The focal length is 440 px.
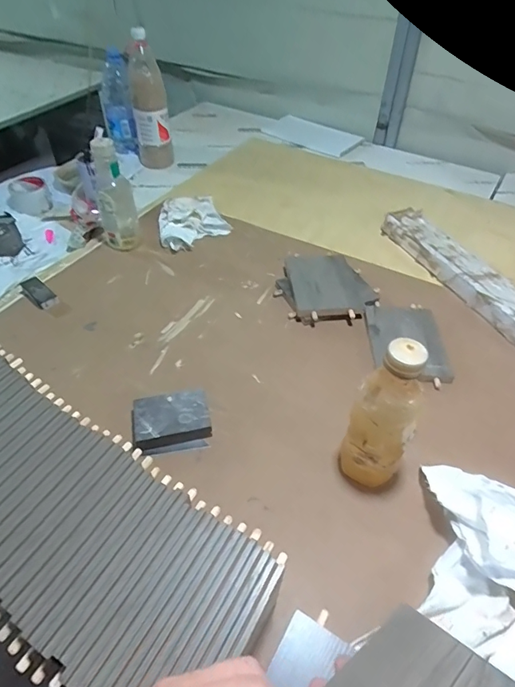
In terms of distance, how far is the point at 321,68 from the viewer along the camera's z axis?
1.328 m

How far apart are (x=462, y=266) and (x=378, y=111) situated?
0.709 meters

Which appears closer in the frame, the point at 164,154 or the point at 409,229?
the point at 409,229

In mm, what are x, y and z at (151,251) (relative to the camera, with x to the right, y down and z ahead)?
(-214, -187, 884)

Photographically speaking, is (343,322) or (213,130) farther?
(213,130)

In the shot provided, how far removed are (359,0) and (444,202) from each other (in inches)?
23.96

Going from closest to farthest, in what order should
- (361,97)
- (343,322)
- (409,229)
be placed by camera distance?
1. (343,322)
2. (409,229)
3. (361,97)

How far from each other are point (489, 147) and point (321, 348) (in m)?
0.938

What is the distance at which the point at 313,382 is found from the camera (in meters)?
0.662

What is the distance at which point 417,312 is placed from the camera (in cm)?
77.4

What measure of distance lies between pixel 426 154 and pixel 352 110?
0.262m

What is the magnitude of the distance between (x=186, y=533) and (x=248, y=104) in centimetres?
147.0

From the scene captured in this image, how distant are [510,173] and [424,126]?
10.74 inches

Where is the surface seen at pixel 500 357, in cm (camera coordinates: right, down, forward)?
(40.0, 2.3, 71.8)

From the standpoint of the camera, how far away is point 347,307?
2.477ft

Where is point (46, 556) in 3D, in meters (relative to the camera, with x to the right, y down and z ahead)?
(-0.185, 0.187, 0.383)

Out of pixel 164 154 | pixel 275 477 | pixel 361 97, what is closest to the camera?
pixel 275 477

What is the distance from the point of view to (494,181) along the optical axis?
119.7 cm

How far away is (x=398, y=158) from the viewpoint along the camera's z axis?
126.2cm

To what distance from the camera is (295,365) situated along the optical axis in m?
0.688

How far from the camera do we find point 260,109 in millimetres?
1491

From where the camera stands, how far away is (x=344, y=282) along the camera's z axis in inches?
31.15

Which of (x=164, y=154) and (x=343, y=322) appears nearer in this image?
(x=343, y=322)
